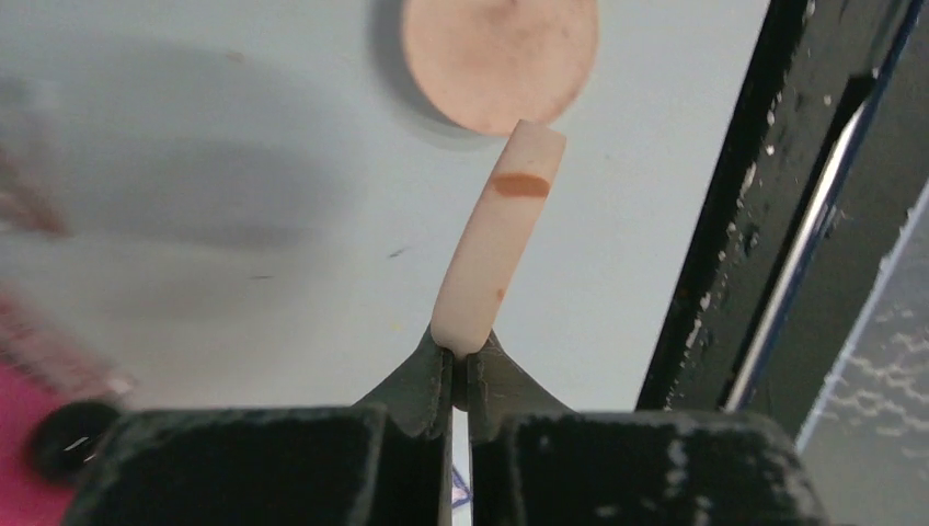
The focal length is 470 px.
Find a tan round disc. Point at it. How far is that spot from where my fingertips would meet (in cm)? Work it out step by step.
Where the fingertips would meet: at (461, 321), depth ≈ 14.9 cm
Tan round disc: at (501, 54), depth ≈ 20.8 cm
Forward = object depth − fingertip depth = 20.8 − 14.9 = 5.9 cm
Right of the fingertips ≈ 1.7 cm
Down from the fingertips ≈ -11.1 cm
Straight-line distance = √(forward² + right² + down²) = √(5.9² + 1.7² + (-11.1)²) = 12.7 cm
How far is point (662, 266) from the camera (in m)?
0.279
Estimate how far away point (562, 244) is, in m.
0.262
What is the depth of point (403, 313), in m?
0.262
